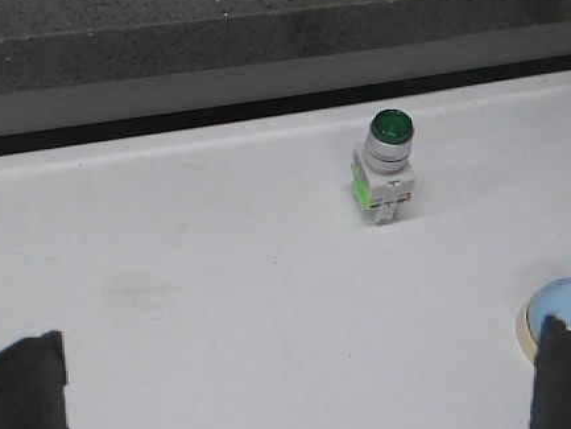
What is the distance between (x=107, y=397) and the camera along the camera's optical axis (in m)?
0.35

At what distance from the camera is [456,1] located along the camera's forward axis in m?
0.43

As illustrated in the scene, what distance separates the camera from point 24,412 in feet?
0.30

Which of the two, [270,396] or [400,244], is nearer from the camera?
[270,396]

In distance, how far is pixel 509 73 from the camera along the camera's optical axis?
53.3 centimetres

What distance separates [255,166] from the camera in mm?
455

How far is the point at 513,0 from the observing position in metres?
0.45

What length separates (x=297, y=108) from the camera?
0.49m

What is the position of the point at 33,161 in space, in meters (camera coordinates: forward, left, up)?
(0.443, 0.170, 0.035)

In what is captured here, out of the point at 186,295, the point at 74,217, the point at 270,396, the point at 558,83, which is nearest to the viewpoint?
the point at 270,396

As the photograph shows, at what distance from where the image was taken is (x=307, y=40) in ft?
1.39

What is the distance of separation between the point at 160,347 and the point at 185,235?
0.258ft

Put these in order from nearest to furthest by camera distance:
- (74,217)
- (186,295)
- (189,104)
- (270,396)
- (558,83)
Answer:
(270,396)
(186,295)
(74,217)
(189,104)
(558,83)

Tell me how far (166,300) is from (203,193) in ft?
0.28

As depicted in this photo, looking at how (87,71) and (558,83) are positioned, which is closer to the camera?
(87,71)

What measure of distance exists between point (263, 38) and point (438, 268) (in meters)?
0.18

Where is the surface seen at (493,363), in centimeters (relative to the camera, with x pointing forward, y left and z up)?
(37.6, -12.2, -8.7)

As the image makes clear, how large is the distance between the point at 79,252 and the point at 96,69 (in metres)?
0.11

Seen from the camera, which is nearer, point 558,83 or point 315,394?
point 315,394

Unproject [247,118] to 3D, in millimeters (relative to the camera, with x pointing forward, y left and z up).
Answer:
(485, 28, 72)

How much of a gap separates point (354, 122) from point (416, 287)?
0.478 ft

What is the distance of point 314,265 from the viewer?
409 millimetres

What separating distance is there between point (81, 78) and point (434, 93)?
0.878ft
